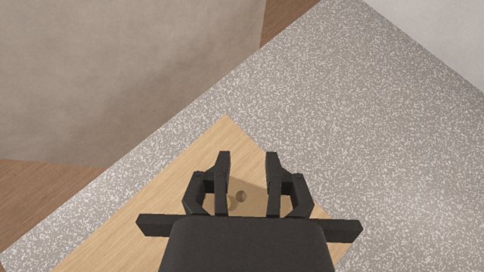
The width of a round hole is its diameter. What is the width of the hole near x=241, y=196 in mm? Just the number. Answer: 20
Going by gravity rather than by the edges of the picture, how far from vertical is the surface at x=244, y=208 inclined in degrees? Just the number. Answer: 90
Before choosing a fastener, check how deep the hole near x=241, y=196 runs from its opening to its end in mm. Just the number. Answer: 7
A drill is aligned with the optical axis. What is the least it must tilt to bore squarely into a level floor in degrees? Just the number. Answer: 14
